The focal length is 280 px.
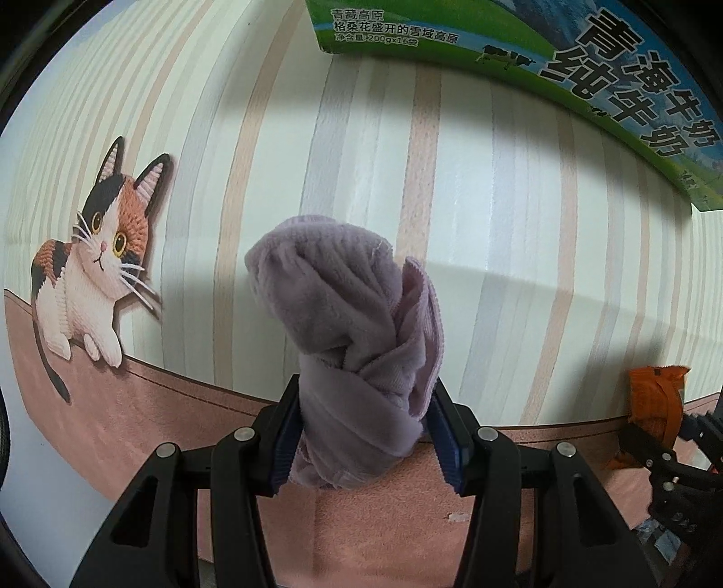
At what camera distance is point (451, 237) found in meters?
0.119

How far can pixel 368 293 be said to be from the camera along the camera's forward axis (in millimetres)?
77

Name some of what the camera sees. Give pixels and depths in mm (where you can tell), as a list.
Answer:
- striped cloth [453, 202]
- bunched lilac fleece cloth [348, 317]: 76 mm
- pink mat [157, 429]
- orange packet [656, 403]

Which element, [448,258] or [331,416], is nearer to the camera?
[331,416]

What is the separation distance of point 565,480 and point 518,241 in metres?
0.107

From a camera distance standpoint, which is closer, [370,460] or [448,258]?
[370,460]

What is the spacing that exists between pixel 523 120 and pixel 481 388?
0.472 ft

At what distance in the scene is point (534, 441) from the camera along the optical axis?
13.4cm

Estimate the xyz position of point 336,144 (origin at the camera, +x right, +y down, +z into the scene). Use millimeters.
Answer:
(-13, -75, 114)

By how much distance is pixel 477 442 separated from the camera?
2.60 inches

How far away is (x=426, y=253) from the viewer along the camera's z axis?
121 millimetres

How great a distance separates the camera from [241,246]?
0.407 feet

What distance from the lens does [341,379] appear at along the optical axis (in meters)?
0.079

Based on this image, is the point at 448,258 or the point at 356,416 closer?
the point at 356,416

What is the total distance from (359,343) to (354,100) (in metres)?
0.115

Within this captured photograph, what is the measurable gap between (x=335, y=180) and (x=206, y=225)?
0.071 metres

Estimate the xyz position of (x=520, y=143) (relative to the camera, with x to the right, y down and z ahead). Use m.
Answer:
(0.080, -0.083, 0.108)

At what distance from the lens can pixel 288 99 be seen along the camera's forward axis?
0.110 metres
